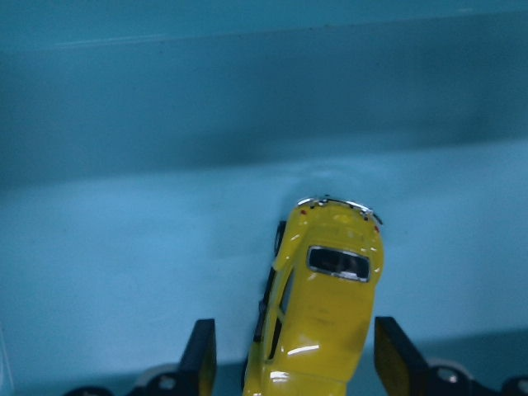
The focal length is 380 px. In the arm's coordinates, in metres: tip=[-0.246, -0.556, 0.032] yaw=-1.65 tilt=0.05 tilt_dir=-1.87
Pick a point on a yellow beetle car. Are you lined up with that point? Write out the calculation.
Yellow beetle car: pixel (316, 304)
Where the gripper would land: (294, 338)
Gap right in the picture ~ 0.008 m
Gap up in the picture ~ 0.018 m
Picture right, in the arm's axes = (cos(yaw), sin(yaw)) = (cos(-1.65), sin(-1.65)) = (-0.079, -0.997)
Picture up, in the arm's axes = (-sin(yaw), cos(yaw)) = (0.997, -0.079)
Move = gap right * picture right + gap up * picture up = 0.008 * (-0.079, -0.997) + 0.018 * (0.997, -0.079) = (0.017, -0.009) m
Target = tip + move = (-0.246, -0.556) + (0.017, -0.009) = (-0.229, -0.565) m
Length of the move = sqrt(0.017**2 + (-0.009)**2) = 0.019 m
Lined up (within 0.02 m)? 0.019 < 0.02, so yes
